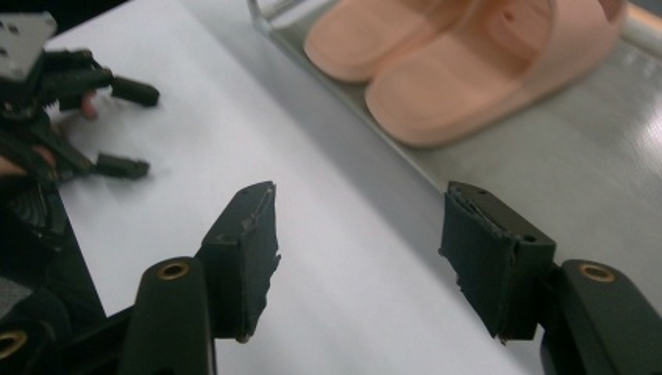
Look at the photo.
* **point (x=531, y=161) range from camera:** 27 centimetres
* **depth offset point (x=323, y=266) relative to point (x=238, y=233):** 19 centimetres
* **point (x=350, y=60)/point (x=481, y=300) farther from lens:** point (x=350, y=60)
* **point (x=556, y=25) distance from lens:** 25 centimetres
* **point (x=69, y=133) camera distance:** 34 centimetres
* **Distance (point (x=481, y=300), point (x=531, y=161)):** 24 centimetres
